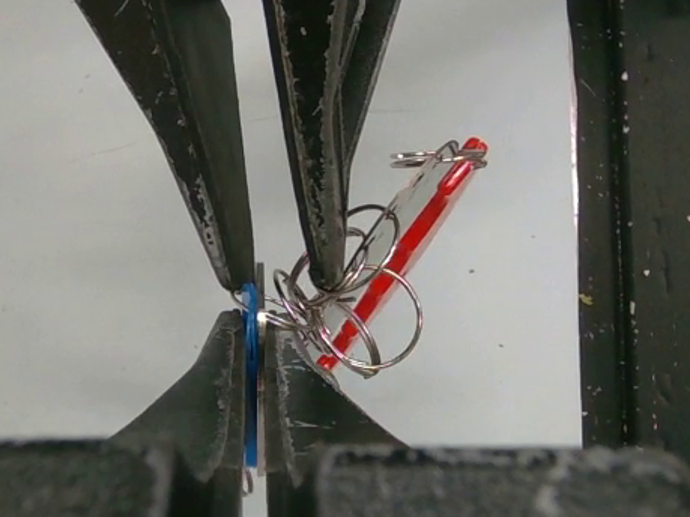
How much farther the surface at (137, 172) is than the blue tag seen at (251, 335) from the camera: 34cm.
Relative to the camera, the surface at (445, 284) sits at a depth of 40cm.
The blue tag seen at (251, 335) and the surface at (623, 373) are 31cm apart.
In the real scene, the surface at (599, 232) and the surface at (254, 202) are separated by 21cm, point to point.
In this image, the depth of the surface at (623, 373) is roughly 38cm.
For the surface at (465, 125) versus the surface at (72, 59), closer to the camera is the surface at (465, 125).
From the lens, the surface at (254, 202) is about 44cm away.
